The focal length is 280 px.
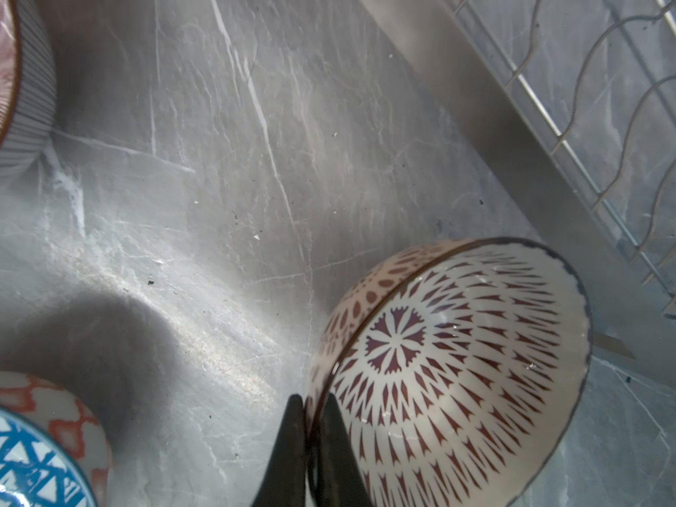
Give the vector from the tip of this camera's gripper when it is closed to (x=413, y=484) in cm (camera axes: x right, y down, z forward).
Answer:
(4.0, 4.4, 3.2)

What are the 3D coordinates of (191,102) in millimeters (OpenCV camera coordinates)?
(-77, -74, 141)

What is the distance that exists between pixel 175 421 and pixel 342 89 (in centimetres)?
20.2

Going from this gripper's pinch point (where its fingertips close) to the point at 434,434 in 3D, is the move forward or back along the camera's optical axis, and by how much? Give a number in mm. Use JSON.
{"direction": "forward", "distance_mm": 42}

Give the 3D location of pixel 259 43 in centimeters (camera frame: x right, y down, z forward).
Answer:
(-4.2, -10.4, 14.6)

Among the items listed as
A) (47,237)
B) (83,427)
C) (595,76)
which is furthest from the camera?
(595,76)

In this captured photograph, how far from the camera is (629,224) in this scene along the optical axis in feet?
0.737

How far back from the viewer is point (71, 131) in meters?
0.128

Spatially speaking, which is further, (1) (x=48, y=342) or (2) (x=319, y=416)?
(1) (x=48, y=342)

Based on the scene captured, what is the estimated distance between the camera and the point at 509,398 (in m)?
0.136

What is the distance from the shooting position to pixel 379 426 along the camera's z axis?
13.6cm

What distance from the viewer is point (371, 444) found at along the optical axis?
0.426 ft

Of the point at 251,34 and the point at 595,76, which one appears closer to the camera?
the point at 251,34

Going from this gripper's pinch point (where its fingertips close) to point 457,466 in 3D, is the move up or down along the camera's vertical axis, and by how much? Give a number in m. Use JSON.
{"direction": "down", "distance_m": 0.039}

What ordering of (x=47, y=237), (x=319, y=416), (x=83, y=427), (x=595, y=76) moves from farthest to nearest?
(x=595, y=76)
(x=47, y=237)
(x=83, y=427)
(x=319, y=416)

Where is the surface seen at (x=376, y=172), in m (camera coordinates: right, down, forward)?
(0.022, -0.045, 0.171)

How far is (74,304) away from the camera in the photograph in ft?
0.452

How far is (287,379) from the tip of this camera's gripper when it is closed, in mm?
84

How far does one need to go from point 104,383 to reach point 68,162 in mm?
110

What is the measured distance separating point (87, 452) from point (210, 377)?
6.0 cm

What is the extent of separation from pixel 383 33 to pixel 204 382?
0.213m

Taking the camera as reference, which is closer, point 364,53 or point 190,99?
point 190,99

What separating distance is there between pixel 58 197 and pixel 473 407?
0.732ft

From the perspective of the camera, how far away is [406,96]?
0.558 ft

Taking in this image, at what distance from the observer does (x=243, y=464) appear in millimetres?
173

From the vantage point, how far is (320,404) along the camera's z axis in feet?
0.265

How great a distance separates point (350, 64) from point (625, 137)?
0.658 ft
